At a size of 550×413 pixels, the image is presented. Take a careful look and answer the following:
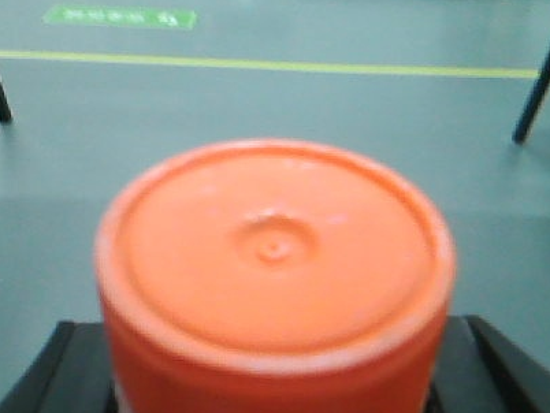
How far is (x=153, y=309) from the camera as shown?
2.98 inches

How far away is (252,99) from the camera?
9.005 feet

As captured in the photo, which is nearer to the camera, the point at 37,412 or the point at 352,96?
the point at 37,412

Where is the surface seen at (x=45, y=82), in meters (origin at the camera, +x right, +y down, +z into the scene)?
(-0.963, -0.521, 2.812)

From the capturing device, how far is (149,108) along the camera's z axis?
2629mm

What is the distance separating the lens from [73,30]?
11.096 feet

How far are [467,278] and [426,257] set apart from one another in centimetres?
180.3

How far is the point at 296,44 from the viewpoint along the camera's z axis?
3348mm

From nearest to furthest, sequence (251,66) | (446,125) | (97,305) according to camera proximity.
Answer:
(97,305) < (446,125) < (251,66)

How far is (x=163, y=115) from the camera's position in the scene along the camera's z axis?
2586 mm

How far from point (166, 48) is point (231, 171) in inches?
128.25

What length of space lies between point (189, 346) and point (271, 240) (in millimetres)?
18

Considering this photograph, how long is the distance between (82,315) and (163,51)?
1855 millimetres

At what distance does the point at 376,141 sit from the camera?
2.471 m

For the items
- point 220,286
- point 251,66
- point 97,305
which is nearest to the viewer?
point 220,286

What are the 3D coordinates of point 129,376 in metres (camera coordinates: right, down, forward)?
(-0.017, 0.020, 0.079)

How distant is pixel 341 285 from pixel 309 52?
3254 millimetres

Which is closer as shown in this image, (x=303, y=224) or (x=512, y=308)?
(x=303, y=224)

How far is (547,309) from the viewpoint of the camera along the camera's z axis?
1725 millimetres

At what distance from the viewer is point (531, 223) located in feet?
6.727

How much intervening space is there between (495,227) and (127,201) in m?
2.045

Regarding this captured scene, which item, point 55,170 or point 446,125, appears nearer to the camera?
point 55,170

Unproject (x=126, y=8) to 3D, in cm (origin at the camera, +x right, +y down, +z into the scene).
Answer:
(-82.9, -110.5, 372.8)
